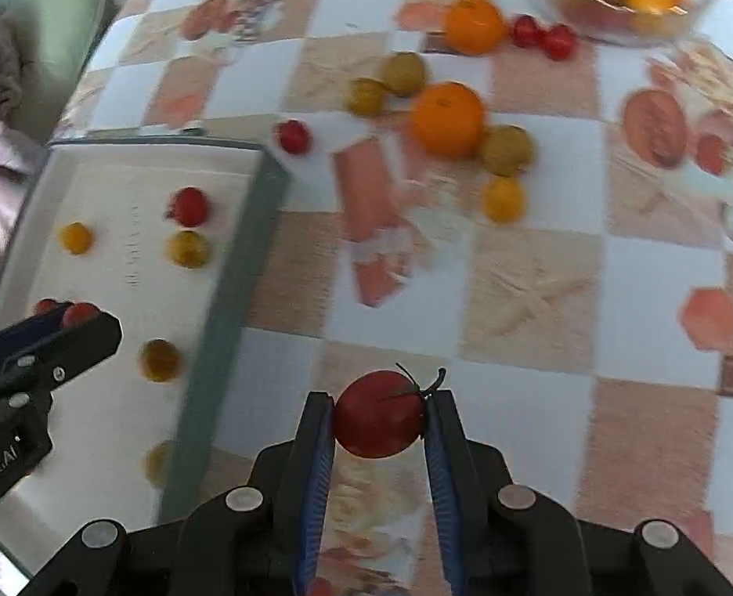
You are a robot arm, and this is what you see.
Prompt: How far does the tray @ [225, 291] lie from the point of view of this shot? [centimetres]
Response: roughly 22.5 cm

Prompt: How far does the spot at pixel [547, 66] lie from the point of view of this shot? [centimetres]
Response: roughly 23.6 cm

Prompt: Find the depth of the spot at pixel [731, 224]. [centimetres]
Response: roughly 18.5 cm

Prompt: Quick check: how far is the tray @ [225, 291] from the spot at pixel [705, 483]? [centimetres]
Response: roughly 24.1 cm

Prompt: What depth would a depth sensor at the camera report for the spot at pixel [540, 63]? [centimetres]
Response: roughly 23.8 cm

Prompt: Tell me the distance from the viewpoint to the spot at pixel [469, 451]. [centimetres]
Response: roughly 8.9 cm

